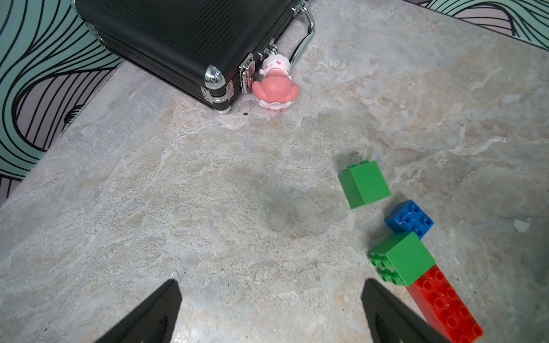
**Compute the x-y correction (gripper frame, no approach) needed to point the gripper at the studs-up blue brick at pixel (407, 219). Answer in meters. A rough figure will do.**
0.14 m to the right, 0.04 m down.

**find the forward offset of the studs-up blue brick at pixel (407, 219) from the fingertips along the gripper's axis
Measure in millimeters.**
100 mm.

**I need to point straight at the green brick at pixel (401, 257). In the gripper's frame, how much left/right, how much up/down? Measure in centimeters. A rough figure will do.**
12 cm to the right, 6 cm down.

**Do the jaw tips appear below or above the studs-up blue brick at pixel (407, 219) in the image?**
Below.

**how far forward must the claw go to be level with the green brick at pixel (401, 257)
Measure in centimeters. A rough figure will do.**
7 cm.

